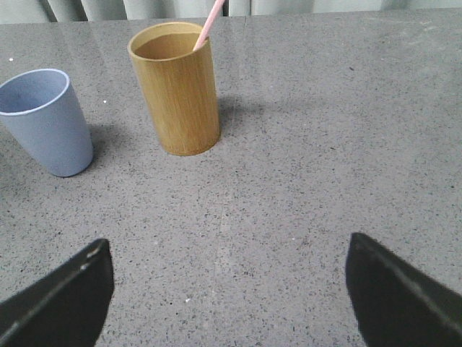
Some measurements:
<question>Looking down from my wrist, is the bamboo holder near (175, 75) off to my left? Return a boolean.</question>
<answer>true</answer>
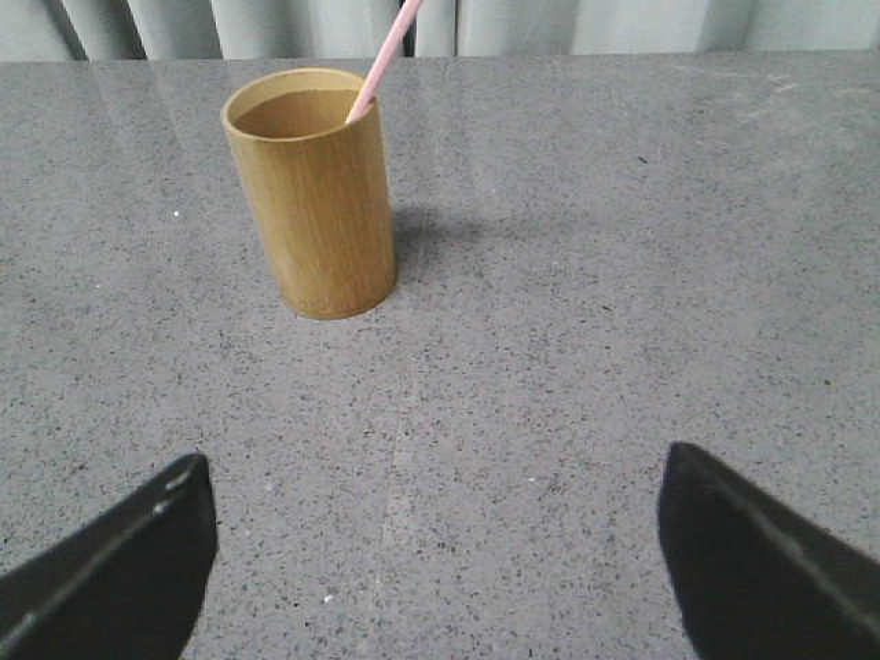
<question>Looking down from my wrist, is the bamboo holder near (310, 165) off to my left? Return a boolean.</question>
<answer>true</answer>
